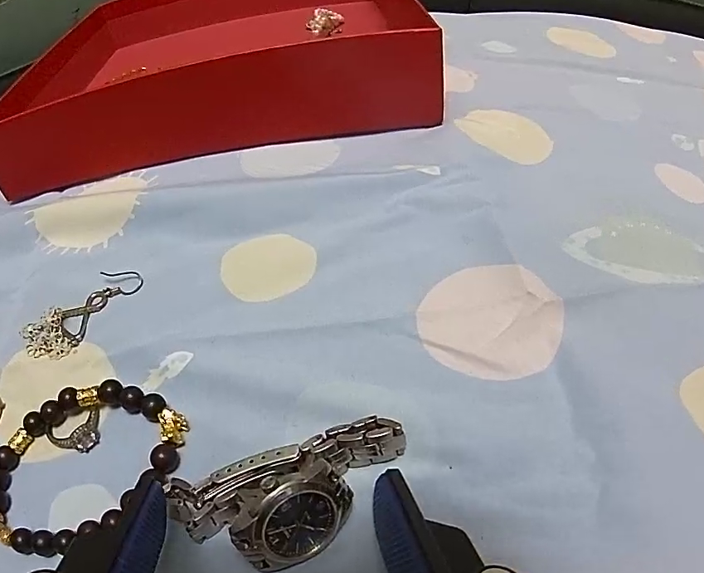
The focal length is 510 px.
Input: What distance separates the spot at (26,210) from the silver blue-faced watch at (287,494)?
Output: About 8.2 inches.
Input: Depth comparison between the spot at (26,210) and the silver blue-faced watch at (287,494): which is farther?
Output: the spot at (26,210)
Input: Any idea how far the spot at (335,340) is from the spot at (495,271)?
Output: Roughly 2.4 inches in a straight line.
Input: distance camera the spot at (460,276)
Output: The camera is 6.6 inches from the spot at (460,276).
